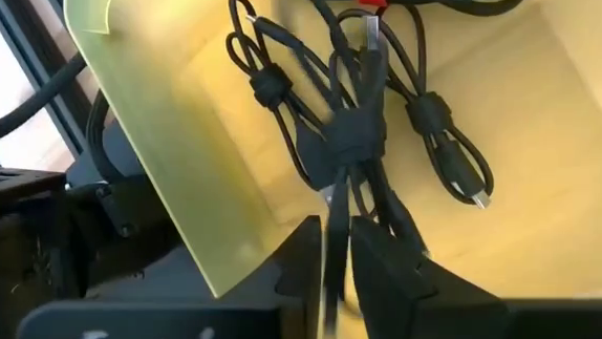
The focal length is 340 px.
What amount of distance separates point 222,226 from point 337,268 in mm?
92

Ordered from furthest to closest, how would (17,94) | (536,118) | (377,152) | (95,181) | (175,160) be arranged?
(17,94), (95,181), (175,160), (536,118), (377,152)

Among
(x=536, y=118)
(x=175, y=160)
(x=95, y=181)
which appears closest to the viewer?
(x=536, y=118)

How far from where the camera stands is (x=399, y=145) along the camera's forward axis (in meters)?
0.172

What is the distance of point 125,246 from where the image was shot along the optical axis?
6.47 inches

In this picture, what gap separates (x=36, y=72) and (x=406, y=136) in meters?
0.265

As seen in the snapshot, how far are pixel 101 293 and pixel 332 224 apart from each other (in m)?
0.126

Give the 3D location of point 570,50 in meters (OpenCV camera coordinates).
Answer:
(0.117, -0.051, 0.144)

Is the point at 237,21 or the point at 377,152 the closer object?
the point at 377,152

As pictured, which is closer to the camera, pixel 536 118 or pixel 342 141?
pixel 342 141

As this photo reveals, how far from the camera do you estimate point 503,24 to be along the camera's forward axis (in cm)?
15.1

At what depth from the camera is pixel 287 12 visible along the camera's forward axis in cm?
18.3

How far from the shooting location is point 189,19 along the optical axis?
0.196 meters

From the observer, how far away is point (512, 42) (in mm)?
151

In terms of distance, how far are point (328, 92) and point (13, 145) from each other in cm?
28.6

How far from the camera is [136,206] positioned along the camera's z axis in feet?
0.590

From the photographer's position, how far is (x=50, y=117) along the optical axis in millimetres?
253

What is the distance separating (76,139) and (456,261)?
0.269 metres

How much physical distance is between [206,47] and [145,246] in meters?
0.118

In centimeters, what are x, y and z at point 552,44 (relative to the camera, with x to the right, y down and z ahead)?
(11.0, -5.5, 14.6)

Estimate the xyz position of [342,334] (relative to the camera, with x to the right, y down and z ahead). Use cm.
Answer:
(2.4, 9.4, 19.1)

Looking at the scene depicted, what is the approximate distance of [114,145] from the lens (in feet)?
0.711

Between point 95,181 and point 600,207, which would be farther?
point 95,181
